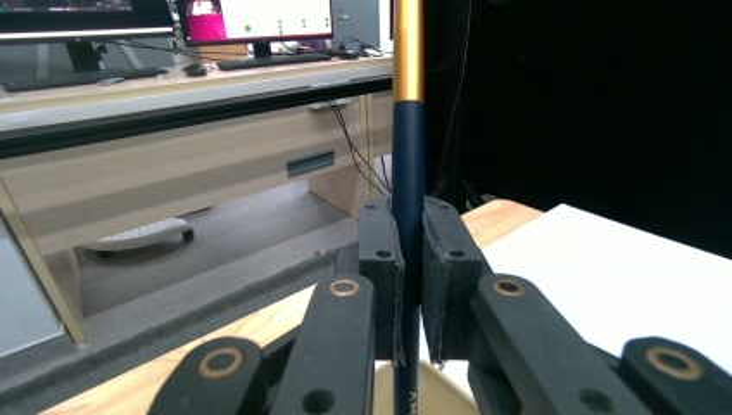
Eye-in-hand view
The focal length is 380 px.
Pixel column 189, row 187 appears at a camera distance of 1.23 metres.
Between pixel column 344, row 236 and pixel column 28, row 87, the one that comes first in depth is pixel column 28, row 87.
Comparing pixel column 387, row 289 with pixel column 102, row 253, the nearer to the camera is pixel column 387, row 289.
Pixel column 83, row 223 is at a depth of 1.09 metres.
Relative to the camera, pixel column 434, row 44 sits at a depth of 1.21 metres.
